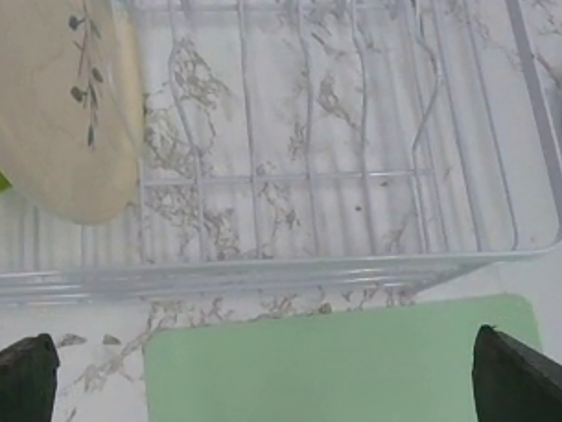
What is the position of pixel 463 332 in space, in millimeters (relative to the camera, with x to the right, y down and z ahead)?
(100, 67, 396)

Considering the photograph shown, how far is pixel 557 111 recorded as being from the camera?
1.522ft

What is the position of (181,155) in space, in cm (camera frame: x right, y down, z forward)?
(-5.7, -3.1, 41.3)

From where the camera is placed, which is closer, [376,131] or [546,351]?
[546,351]

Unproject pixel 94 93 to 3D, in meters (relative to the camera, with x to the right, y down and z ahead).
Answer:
(-0.091, -0.057, 0.355)

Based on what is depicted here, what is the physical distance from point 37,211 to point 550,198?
297 mm

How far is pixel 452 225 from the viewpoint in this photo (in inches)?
16.60

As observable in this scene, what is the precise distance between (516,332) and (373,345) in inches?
3.29

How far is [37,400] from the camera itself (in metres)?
0.135

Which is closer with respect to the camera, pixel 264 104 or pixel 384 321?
pixel 384 321

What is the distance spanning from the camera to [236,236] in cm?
39.9

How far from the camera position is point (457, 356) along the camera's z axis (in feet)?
1.280

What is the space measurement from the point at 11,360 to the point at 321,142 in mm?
320

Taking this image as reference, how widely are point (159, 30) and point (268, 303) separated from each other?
18.1cm

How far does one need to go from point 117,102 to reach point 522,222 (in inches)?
9.53

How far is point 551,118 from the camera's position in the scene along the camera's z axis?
0.459m

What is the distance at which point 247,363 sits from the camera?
0.372 meters

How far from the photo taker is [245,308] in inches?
15.10

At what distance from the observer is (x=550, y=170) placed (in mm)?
429

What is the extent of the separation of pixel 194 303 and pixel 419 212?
0.140 metres

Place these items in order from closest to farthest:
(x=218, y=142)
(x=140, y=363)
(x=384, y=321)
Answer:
(x=140, y=363), (x=384, y=321), (x=218, y=142)

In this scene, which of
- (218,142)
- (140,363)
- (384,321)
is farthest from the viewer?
(218,142)

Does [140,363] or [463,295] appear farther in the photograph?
[463,295]
